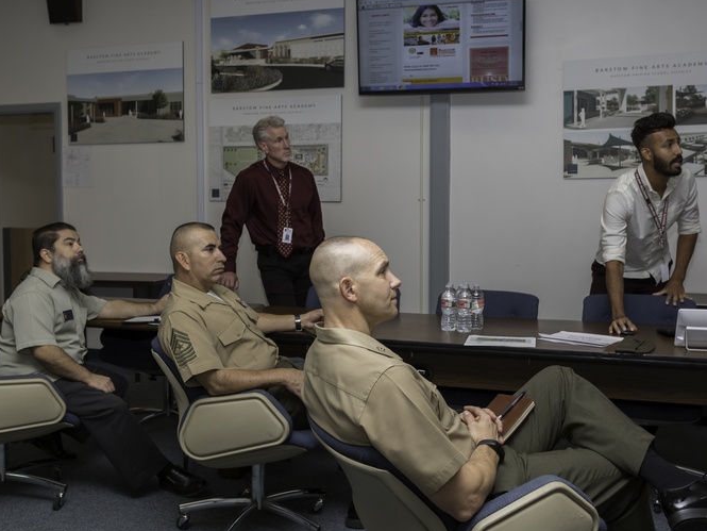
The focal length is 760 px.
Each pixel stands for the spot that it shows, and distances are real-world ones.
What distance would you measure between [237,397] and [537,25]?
352 cm

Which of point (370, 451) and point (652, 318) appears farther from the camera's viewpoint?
point (652, 318)

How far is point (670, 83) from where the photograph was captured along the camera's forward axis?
4799 mm

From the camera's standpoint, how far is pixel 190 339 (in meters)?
2.87

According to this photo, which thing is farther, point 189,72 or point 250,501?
point 189,72

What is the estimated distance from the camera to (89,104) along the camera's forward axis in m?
6.21

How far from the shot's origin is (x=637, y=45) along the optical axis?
4862mm

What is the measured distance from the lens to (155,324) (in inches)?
147

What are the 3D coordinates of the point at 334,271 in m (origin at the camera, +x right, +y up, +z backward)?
(-0.05, -0.02, -2.07)

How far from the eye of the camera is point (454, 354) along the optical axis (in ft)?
10.5

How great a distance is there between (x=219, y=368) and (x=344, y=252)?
1.00m

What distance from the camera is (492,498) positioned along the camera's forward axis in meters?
1.95

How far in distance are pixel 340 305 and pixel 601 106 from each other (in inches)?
138

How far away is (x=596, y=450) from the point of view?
2.22 m

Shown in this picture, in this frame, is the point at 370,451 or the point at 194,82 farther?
the point at 194,82

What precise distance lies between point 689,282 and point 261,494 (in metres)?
3.23

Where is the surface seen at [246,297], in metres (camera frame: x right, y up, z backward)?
(-0.84, -0.25, -5.97)

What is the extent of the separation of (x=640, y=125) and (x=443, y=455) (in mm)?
2524

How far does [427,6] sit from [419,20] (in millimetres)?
108

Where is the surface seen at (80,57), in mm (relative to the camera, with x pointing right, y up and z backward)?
(-2228, 1693, -6216)

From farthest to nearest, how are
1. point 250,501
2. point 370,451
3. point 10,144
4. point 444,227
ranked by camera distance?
point 10,144, point 444,227, point 250,501, point 370,451

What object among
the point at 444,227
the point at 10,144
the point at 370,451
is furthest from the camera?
the point at 10,144

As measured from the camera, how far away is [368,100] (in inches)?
215
